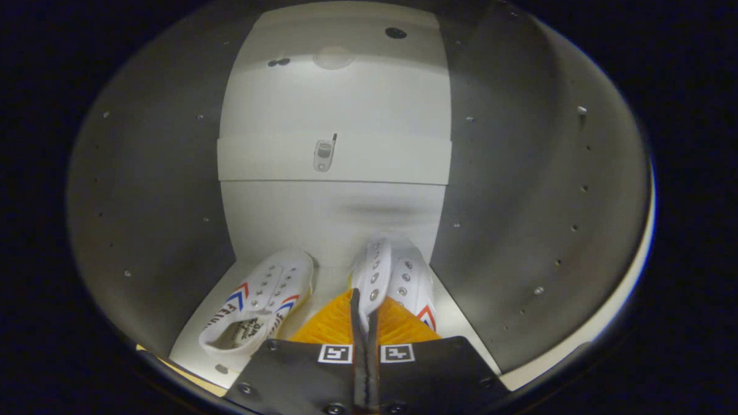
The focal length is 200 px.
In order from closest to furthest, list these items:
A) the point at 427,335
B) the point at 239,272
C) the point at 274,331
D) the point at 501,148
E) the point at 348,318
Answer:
the point at 427,335
the point at 348,318
the point at 274,331
the point at 501,148
the point at 239,272

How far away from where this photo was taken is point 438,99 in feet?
0.804

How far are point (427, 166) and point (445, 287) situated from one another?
20.5 cm

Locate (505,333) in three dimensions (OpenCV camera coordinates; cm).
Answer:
(13.1, 13.6, 11.9)

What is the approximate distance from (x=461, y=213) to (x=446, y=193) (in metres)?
0.055

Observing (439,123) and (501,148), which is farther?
(439,123)

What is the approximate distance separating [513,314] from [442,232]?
0.187 m

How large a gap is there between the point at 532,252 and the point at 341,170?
0.797 feet

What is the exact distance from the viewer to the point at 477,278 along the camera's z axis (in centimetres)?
19.3

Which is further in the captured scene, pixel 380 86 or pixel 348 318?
pixel 380 86

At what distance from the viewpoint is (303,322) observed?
186 millimetres

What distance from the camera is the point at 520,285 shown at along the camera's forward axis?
0.410 ft

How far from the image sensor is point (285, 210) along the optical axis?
10.72 inches

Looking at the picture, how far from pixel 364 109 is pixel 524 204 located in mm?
228

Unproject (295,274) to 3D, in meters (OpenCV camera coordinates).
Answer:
(-0.093, 0.096, 0.230)

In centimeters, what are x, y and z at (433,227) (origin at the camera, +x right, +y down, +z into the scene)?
(10.3, 3.6, 30.8)

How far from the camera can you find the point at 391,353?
6.1cm

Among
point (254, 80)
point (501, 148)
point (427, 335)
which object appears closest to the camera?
point (427, 335)

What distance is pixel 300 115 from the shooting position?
0.765 ft

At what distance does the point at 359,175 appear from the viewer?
0.269 meters

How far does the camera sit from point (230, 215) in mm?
264

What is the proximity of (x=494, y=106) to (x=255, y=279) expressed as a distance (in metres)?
0.358

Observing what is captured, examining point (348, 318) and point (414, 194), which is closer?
point (348, 318)
